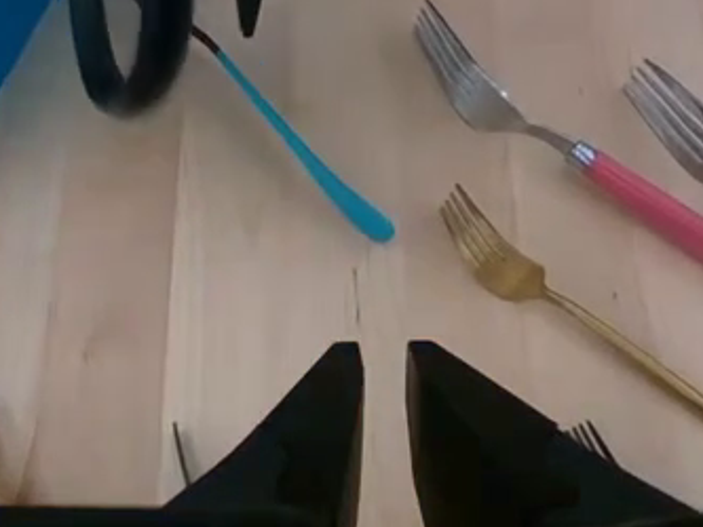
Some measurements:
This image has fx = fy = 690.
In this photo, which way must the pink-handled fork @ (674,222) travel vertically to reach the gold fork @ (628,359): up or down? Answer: Down.
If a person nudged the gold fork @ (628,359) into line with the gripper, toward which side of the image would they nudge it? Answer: Left.
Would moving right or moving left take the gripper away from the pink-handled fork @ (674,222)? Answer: Left.
